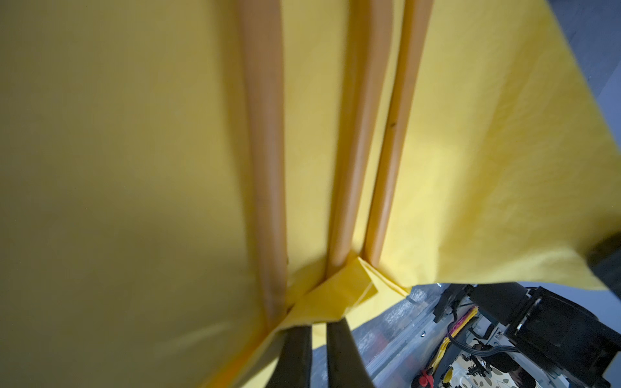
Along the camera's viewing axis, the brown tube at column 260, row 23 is 4.3 centimetres out.
